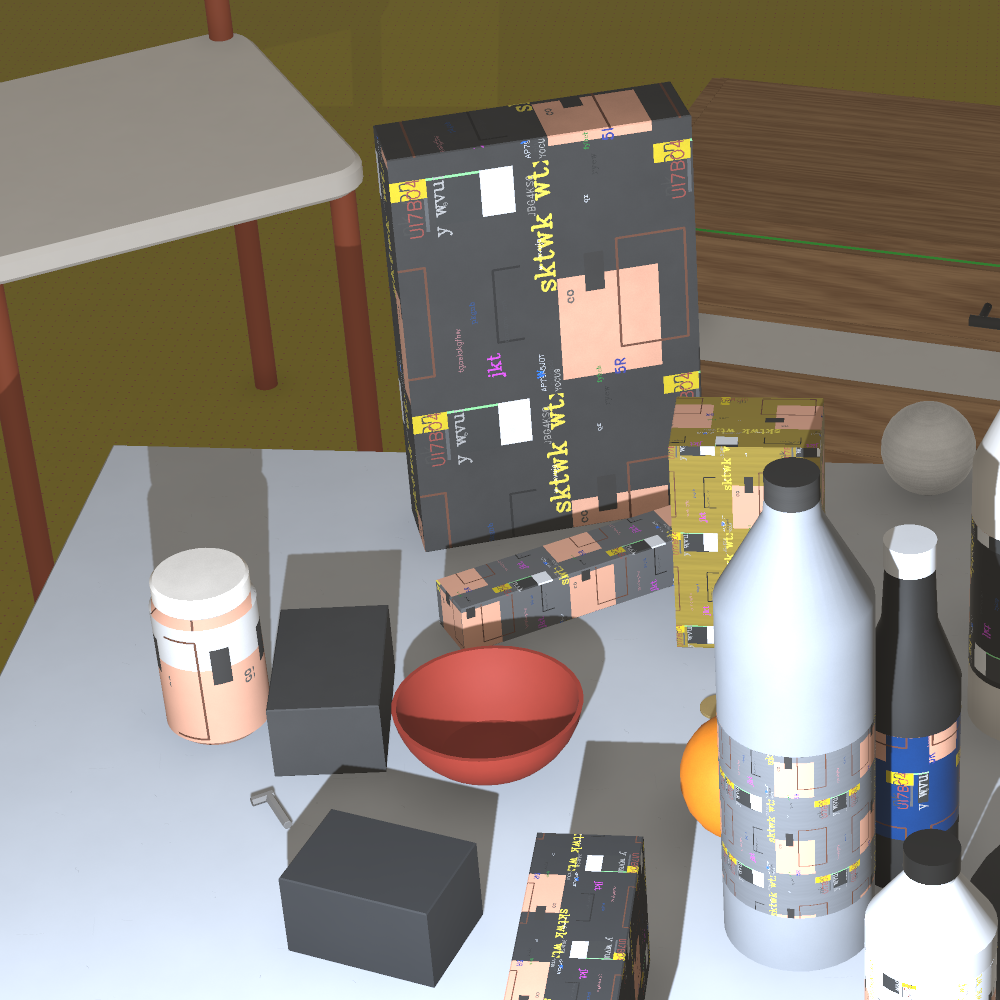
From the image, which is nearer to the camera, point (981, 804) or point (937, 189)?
point (981, 804)

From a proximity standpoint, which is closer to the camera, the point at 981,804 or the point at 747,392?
the point at 981,804

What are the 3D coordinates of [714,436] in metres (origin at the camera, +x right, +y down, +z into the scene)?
(0.137, -0.041, 1.875)

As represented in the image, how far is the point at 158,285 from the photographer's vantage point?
3.819 meters

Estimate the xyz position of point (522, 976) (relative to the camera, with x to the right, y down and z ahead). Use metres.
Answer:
(0.012, 0.252, 1.555)

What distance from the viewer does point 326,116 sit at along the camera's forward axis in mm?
4215

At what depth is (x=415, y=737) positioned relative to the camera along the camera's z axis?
6.099 ft

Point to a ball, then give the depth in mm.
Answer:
(928, 448), 2045 mm

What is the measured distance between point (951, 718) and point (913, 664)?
46 millimetres

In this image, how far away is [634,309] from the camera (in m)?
1.999

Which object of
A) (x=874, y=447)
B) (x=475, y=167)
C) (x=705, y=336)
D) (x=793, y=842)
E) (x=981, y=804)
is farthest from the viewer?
(x=705, y=336)

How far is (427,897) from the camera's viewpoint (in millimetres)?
1672

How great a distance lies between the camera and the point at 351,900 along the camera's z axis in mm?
1679

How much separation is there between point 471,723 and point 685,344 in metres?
0.318

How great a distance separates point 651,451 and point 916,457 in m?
0.185

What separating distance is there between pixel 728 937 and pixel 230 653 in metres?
0.373

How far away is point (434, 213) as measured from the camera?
6.334 ft

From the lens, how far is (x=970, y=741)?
184.8 centimetres
